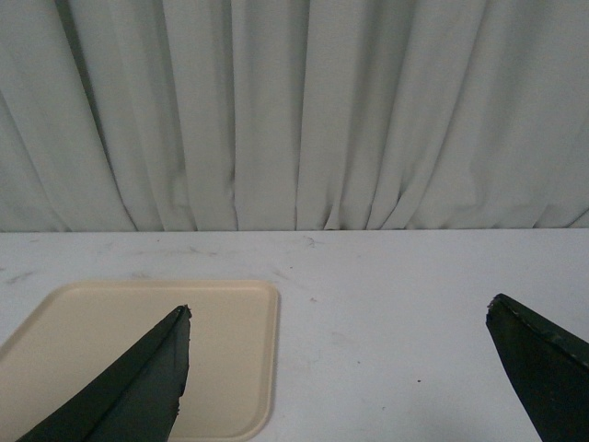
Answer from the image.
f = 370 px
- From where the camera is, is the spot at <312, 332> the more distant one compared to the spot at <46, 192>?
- No
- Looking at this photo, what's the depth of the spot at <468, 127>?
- Somewhere near 20.4in.
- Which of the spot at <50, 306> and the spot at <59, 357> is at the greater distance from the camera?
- The more distant is the spot at <50, 306>.
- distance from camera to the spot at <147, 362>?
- Maybe 3.0in.
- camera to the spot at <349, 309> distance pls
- I'd estimate 18.6in.
